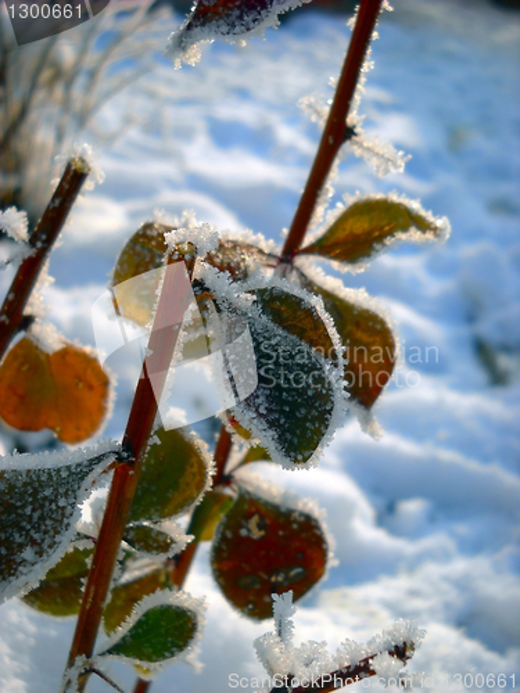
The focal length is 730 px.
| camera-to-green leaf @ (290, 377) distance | 0.095m |
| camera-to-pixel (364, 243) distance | 0.143m |
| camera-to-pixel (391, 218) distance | 0.143m |
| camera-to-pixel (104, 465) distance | 0.105m |
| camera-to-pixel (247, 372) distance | 0.096m |
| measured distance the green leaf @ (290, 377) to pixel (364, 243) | 0.056m |
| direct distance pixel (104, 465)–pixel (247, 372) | 0.026m |
